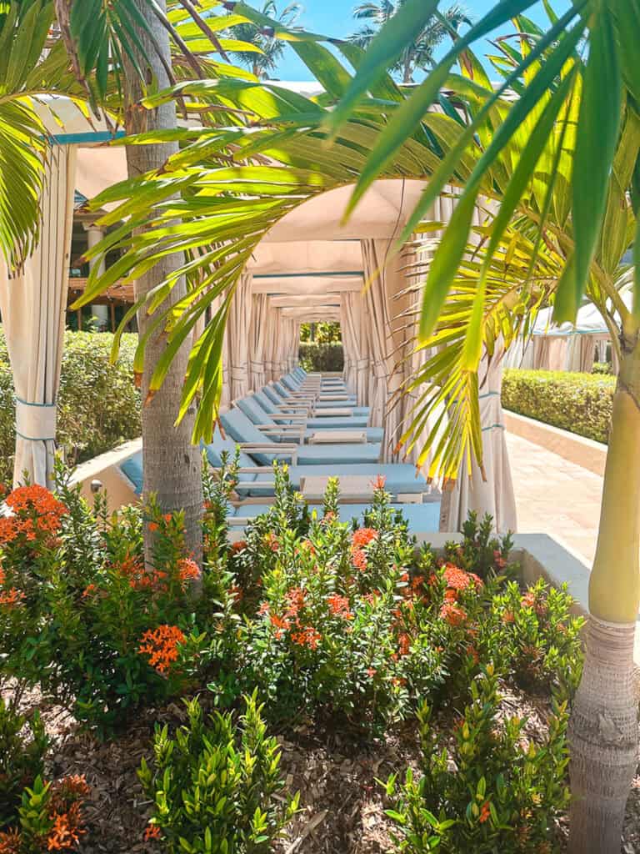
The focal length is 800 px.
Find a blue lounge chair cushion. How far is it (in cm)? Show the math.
Position in the image: (357, 510)
Opposite edges: (232, 509), (438, 516)
Span in pixels = √((438 − 232)² + (516 − 509)²) = 206 px
Actual span ≈ 117.8 cm
Depth = focal length × actual span / span in pixels = 800 × 117.8 / 206 = 457.5 cm
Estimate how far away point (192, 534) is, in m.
2.68
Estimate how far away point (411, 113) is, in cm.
158.4
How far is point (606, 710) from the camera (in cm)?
223.0
